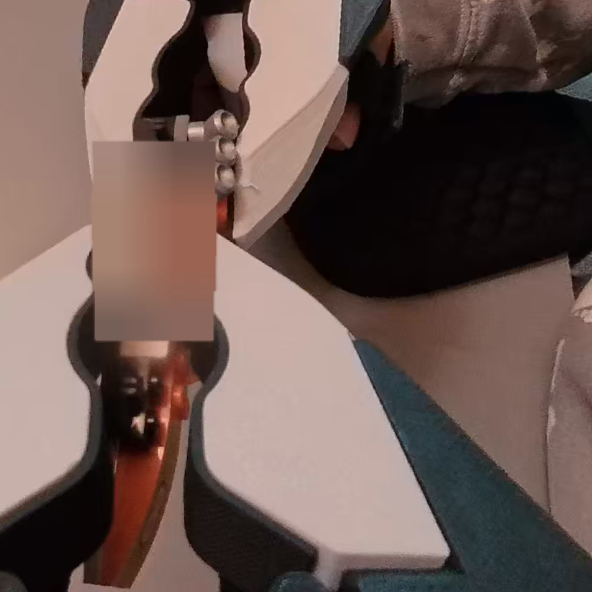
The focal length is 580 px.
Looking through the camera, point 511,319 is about 13.4 in away.
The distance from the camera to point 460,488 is 3.1 in.
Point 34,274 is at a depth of 3.9 in.
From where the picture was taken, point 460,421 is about 12.2 in away.
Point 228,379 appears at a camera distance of 3.4 in.
